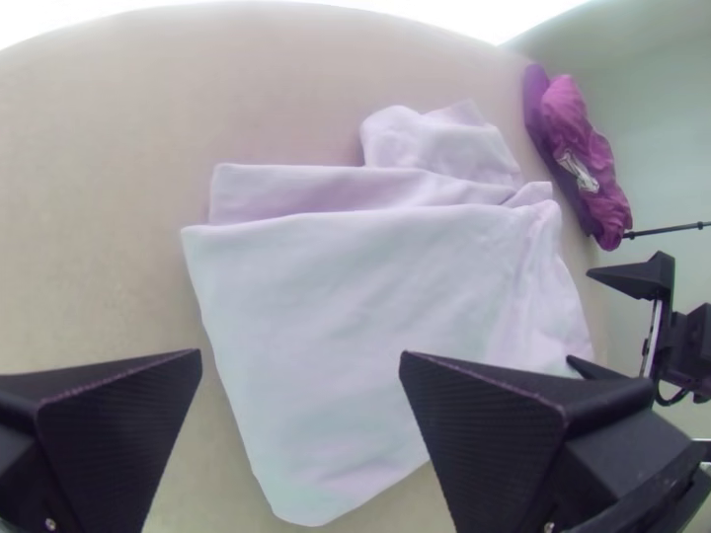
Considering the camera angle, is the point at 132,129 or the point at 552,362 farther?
the point at 552,362

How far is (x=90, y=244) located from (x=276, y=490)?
0.155 m

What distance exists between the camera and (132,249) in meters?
0.145

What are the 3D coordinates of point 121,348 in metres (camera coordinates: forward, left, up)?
(0.137, 0.115, -0.042)

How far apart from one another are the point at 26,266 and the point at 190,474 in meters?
0.145

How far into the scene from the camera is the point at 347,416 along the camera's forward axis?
147 millimetres

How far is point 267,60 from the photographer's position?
0.651 feet

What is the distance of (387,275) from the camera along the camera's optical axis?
0.529ft

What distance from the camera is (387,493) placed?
22.5cm

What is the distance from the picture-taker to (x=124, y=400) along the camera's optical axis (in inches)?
2.21

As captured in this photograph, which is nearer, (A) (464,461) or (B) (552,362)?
(A) (464,461)

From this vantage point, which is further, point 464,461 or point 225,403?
point 225,403

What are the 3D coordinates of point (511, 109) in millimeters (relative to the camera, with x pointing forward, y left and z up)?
(397, -221, 212)

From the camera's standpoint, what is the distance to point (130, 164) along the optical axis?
0.146 metres

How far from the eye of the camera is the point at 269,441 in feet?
0.438

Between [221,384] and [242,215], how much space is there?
0.299 feet

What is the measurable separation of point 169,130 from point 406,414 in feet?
0.660

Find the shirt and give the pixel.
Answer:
[362,306]
